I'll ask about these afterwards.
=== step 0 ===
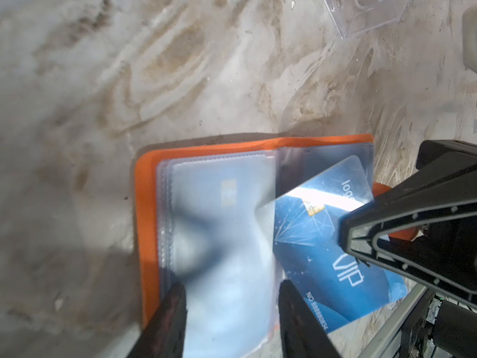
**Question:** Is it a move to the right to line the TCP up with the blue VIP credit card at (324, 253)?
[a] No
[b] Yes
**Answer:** [b] Yes

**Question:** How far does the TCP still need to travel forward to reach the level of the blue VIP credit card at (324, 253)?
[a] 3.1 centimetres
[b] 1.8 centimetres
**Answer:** [a] 3.1 centimetres

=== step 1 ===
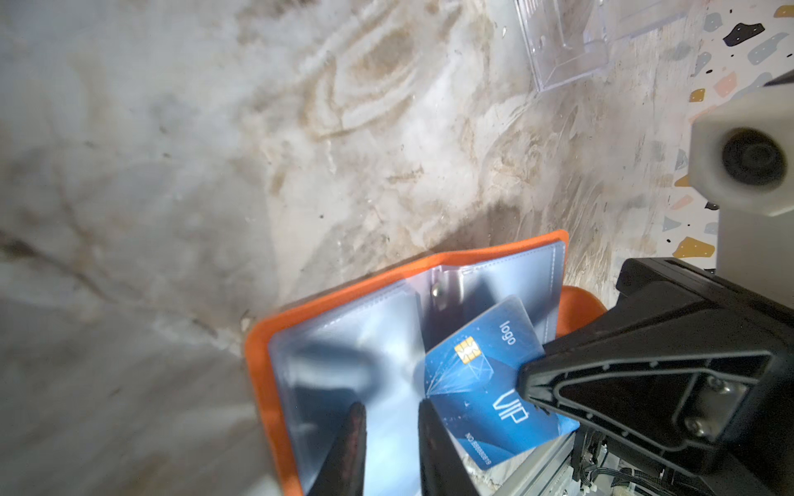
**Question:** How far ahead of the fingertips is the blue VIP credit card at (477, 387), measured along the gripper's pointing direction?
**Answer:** 2.3 centimetres

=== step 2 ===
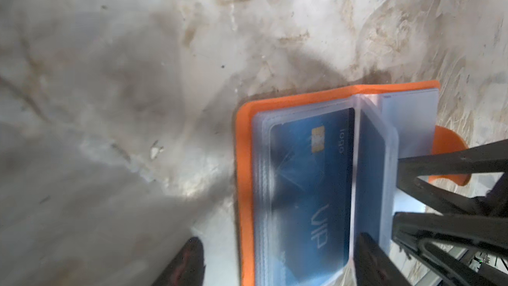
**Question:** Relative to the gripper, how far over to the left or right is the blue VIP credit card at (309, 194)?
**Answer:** 1.5 centimetres to the right

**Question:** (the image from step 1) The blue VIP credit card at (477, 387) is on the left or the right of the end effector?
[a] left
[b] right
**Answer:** [b] right

